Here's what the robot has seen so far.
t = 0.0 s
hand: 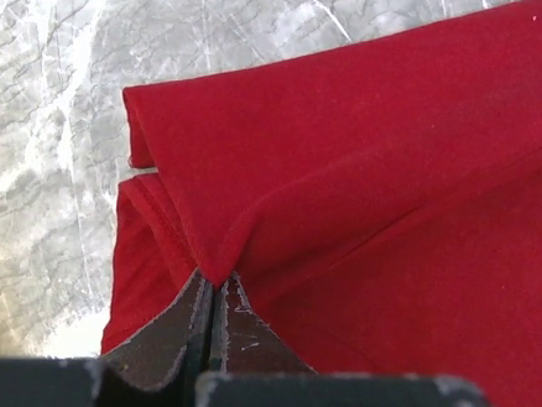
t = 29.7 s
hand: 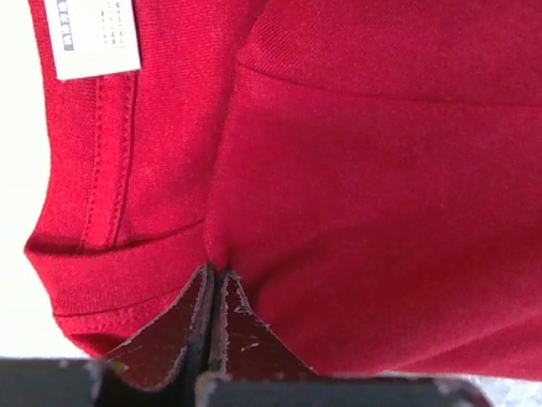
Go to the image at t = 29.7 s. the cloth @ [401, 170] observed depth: 13 cm
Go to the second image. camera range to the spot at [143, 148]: 13 cm
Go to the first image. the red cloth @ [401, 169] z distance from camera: 19 cm
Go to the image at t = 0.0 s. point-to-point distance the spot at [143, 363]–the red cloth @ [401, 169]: 14 cm
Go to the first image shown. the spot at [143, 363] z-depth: 8 cm
